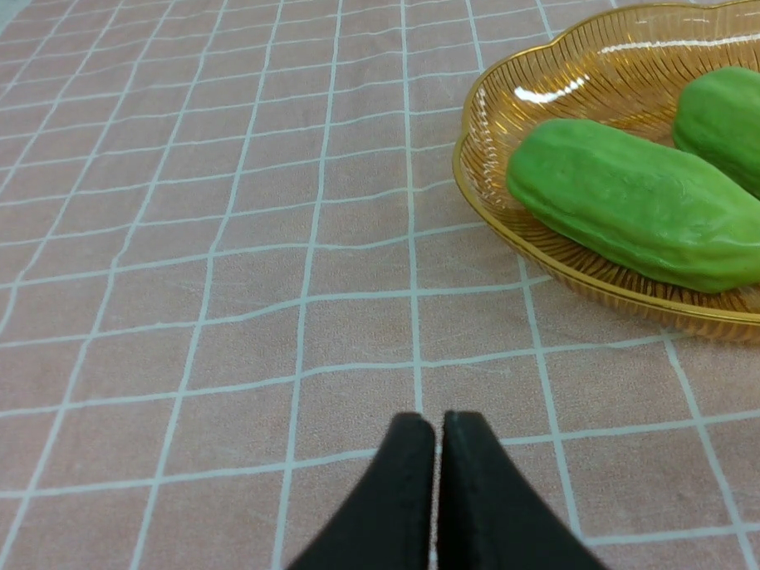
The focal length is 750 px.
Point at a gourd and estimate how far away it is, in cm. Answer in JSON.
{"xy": [617, 190], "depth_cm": 27.8}
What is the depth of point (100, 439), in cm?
27.4
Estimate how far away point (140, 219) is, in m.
0.375
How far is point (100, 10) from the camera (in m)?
0.599
